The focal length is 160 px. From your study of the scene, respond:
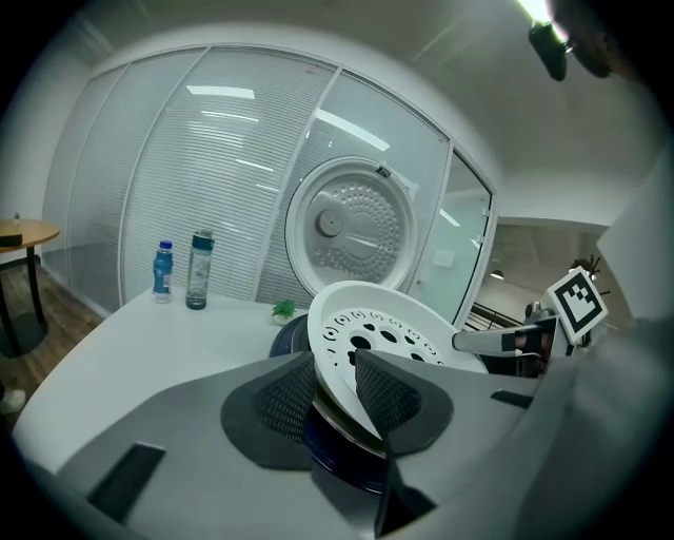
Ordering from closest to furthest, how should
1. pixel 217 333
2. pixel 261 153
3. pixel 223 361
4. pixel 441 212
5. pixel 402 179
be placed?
1. pixel 223 361
2. pixel 217 333
3. pixel 261 153
4. pixel 402 179
5. pixel 441 212

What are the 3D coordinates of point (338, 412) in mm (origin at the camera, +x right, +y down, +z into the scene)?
(2, 98, 90)

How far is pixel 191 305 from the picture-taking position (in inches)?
16.45

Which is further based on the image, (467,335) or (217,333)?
(217,333)

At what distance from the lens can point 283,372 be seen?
0.07m

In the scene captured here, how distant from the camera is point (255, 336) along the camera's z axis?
429 mm

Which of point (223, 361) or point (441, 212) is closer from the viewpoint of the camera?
point (223, 361)

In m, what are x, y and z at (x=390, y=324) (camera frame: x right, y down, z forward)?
(0.074, 0.071, 0.204)

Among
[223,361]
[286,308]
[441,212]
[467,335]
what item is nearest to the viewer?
[467,335]

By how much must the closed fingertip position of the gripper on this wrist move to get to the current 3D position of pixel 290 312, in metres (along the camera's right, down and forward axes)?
(-0.168, 0.090, 0.432)

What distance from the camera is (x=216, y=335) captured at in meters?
0.36

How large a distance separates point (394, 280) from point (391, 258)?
45 mm

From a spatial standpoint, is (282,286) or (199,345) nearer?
(199,345)

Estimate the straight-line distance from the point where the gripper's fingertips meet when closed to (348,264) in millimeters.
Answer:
179

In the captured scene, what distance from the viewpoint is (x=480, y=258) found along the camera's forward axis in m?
1.43

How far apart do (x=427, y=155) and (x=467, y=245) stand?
1029 millimetres

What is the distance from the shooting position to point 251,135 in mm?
693

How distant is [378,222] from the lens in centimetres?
28.5

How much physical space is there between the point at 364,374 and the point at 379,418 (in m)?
0.03

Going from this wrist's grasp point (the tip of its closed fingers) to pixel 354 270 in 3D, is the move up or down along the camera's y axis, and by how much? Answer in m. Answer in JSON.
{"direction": "up", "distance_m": 0.056}

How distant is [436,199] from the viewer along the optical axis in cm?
110.6

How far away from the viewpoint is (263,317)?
1.791 feet

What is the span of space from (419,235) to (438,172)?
0.58 meters

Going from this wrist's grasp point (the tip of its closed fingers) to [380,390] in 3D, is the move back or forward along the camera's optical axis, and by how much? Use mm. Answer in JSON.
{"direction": "back", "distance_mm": 34}

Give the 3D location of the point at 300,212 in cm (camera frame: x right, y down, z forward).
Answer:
(-4.9, -8.5, 21.6)

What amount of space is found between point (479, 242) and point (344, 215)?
6.699ft

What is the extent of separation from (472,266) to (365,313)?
2009 millimetres
